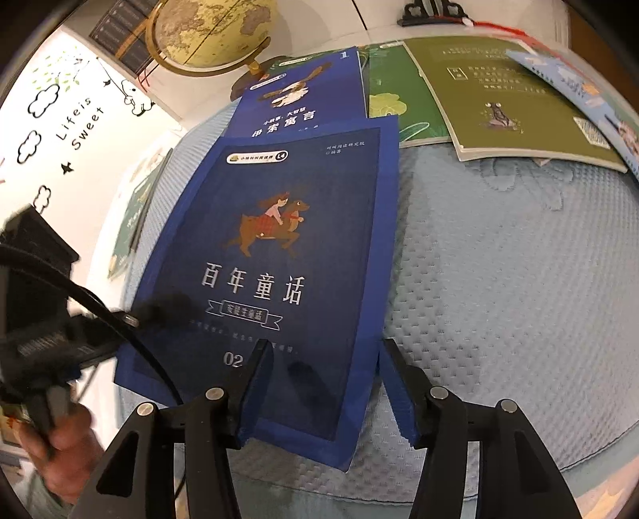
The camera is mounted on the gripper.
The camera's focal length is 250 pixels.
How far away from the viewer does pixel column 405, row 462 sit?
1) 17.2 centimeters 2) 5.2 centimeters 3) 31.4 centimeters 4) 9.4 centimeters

4

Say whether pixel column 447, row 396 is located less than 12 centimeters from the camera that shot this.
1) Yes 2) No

1

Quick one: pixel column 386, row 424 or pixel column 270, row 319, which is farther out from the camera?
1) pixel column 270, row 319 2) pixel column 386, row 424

1

